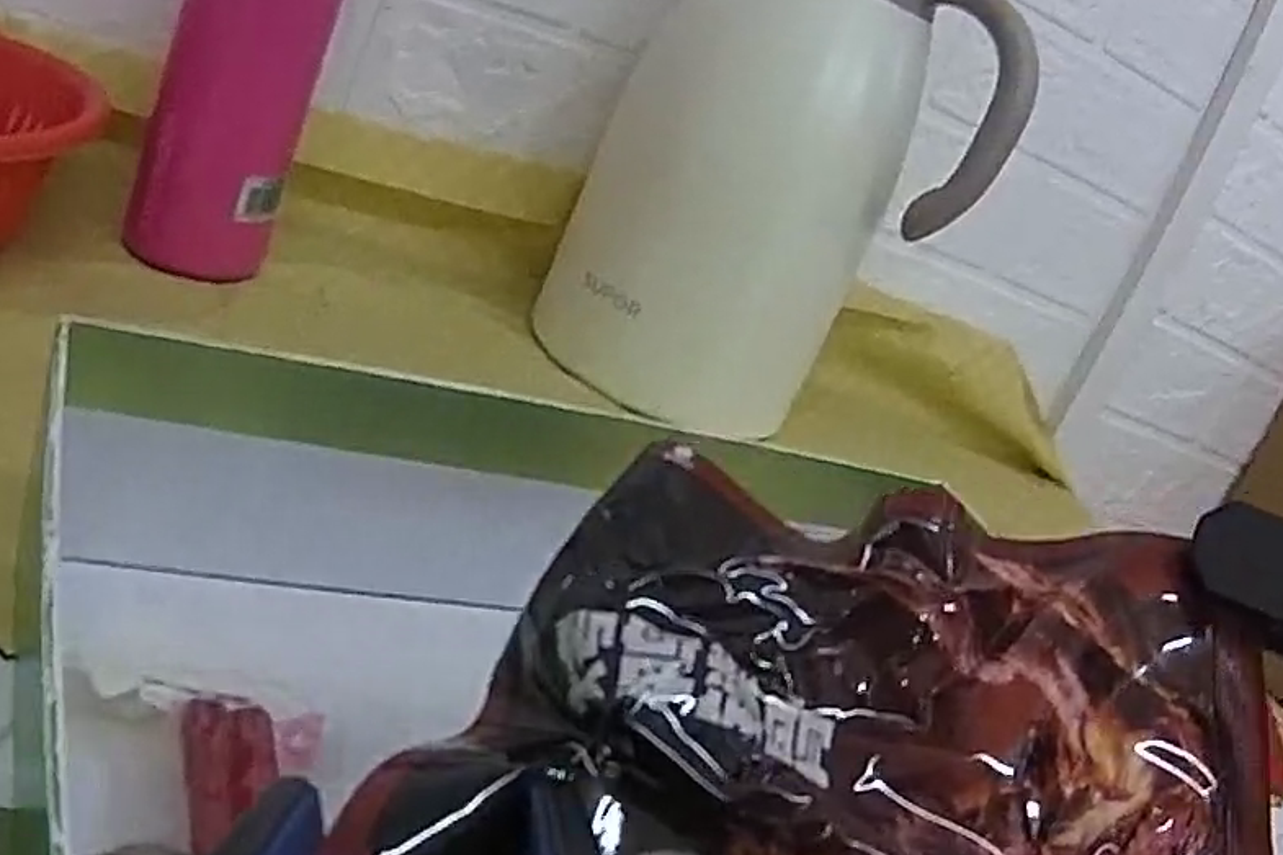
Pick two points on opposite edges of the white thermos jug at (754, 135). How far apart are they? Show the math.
True size ≈ 14.6 cm
Edge pixels: (634, 67), (930, 235)
Apparent size = √((930 − 634)² + (235 − 67)²) = 340 px
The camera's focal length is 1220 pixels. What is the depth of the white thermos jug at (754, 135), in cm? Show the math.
Depth = focal length × true size ÷ apparent size = 1220 × 14.6 ÷ 340 = 52.4 cm
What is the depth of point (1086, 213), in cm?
66.2
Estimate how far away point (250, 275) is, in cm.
50.3
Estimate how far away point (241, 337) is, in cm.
46.2
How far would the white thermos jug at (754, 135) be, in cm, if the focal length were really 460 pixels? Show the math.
Depth = focal length × true size ÷ apparent size = 460 × 14.6 ÷ 340 = 19.8 cm
